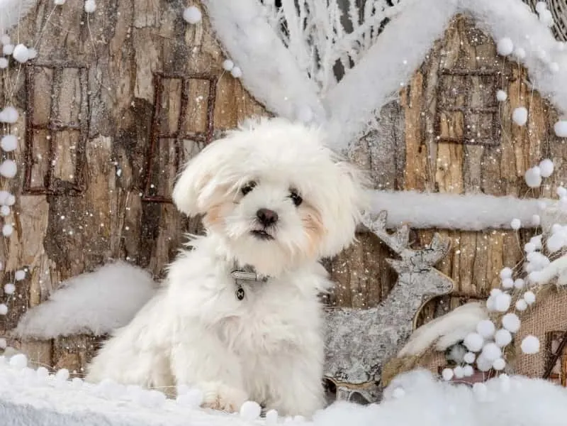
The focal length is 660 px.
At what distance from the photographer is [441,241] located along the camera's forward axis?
2.06 meters

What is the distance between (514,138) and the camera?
2096 mm

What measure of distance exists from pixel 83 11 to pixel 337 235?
1.08m

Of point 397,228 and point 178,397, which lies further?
point 397,228

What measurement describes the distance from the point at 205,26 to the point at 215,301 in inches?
34.8

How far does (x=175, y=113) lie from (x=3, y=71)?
0.56 m

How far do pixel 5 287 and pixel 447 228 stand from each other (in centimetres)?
144

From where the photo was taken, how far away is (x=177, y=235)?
7.10ft

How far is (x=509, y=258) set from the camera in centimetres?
212

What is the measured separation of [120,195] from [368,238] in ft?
2.69

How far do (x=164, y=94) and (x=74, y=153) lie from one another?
34cm

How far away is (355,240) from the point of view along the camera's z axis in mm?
2131

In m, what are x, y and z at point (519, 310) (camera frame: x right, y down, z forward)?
(0.68, 0.28, 1.89)

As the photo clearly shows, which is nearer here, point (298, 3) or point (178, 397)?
point (178, 397)

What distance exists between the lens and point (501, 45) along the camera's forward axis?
6.72ft

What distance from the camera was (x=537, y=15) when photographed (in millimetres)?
2090

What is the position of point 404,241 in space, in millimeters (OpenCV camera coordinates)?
(380, 88, 2061)

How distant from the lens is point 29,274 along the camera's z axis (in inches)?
83.7

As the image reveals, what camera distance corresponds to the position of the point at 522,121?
205cm

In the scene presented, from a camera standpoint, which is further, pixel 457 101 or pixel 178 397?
pixel 457 101

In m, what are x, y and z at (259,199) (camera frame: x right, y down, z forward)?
(-0.06, -0.03, 1.73)
